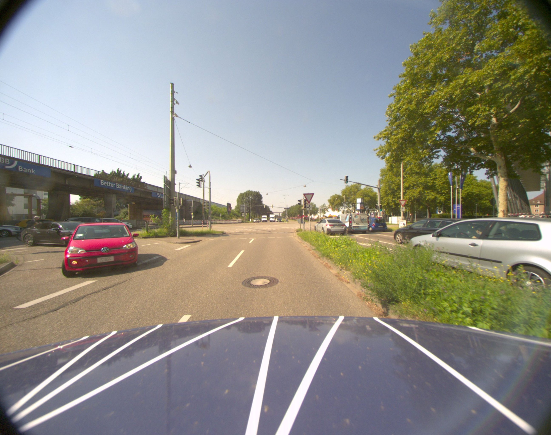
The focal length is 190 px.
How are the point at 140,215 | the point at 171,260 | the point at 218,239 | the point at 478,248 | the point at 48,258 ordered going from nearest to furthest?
the point at 478,248 < the point at 171,260 < the point at 48,258 < the point at 218,239 < the point at 140,215

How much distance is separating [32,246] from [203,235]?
9719 millimetres

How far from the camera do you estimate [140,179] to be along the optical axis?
56.9 metres

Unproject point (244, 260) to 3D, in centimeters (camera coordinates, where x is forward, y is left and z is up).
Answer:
(760, 125, -159)

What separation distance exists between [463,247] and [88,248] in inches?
384

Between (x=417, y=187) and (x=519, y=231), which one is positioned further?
(x=417, y=187)

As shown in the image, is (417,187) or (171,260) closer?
(171,260)

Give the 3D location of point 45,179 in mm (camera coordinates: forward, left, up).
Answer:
(19434, 23200, 4075)

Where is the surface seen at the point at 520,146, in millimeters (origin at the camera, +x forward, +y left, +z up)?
(13964, -17626, 5312)

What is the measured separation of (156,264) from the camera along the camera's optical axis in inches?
280

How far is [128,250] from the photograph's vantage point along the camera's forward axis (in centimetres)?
616

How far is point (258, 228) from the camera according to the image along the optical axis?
26976 mm

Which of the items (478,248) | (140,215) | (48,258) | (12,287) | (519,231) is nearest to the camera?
(519,231)

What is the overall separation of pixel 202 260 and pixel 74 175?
24.2 metres

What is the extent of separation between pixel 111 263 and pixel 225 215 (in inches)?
2148

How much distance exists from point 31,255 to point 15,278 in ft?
17.4

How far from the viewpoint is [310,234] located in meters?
12.7

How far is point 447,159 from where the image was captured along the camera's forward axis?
14951mm

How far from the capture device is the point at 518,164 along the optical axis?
526 inches

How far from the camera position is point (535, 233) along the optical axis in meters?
3.44

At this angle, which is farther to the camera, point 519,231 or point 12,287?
point 12,287

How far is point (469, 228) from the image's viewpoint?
179 inches

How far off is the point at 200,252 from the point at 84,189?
27023mm
